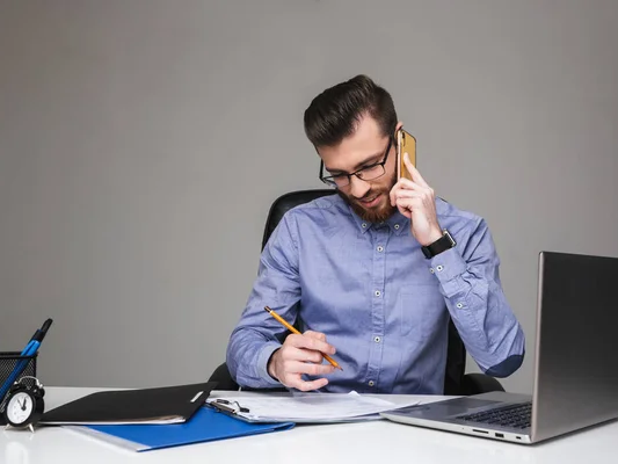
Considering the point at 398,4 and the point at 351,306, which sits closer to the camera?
the point at 351,306

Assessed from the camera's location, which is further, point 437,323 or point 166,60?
point 166,60

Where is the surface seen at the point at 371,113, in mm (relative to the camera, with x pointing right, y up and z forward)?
(157, 298, 1729)

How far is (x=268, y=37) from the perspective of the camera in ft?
9.55

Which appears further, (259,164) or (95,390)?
(259,164)

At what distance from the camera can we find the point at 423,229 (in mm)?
1539

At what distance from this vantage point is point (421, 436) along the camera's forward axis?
42.0 inches

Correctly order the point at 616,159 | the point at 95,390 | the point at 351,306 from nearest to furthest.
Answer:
the point at 95,390, the point at 351,306, the point at 616,159

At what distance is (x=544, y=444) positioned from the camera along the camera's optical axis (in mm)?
1015

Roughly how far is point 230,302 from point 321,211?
3.64ft

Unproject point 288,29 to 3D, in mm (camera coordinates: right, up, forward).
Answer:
(-88, 850, 2903)

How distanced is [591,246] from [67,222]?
2.18 meters

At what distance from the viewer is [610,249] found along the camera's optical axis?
280 cm

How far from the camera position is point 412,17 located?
2869mm

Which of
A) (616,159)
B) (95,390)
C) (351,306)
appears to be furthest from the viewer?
(616,159)

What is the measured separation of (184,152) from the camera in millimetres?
2921

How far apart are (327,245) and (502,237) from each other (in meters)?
1.24

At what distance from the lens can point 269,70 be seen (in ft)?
9.53

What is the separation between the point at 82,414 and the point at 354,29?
2.17 m

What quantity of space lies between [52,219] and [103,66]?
2.26 feet

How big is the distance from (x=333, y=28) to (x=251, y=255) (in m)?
1.01

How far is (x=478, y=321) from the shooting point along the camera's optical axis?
5.06 feet

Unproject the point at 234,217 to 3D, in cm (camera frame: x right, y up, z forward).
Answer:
(-31, 6, 289)
